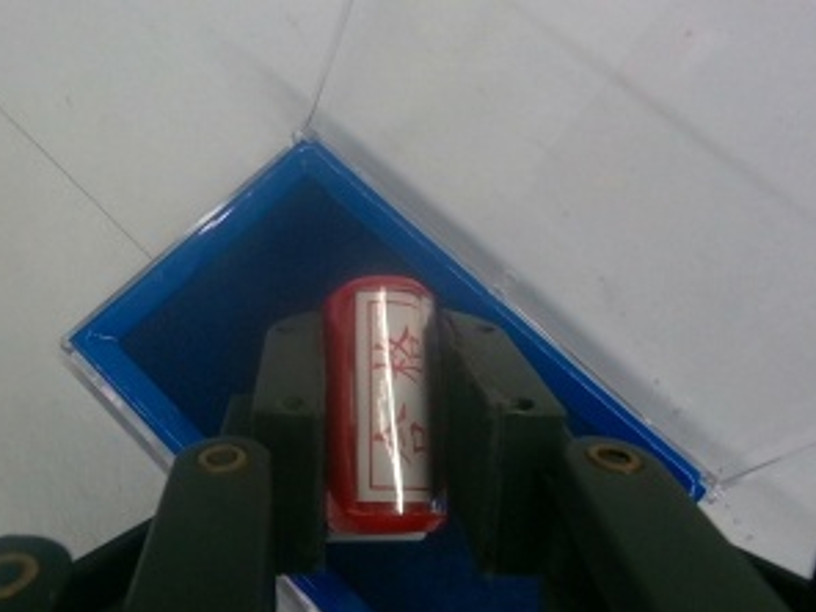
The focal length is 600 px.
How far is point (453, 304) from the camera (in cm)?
15.3
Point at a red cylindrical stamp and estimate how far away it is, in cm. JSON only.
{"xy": [379, 310], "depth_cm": 9.4}
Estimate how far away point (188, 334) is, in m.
0.15
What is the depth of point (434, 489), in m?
0.09
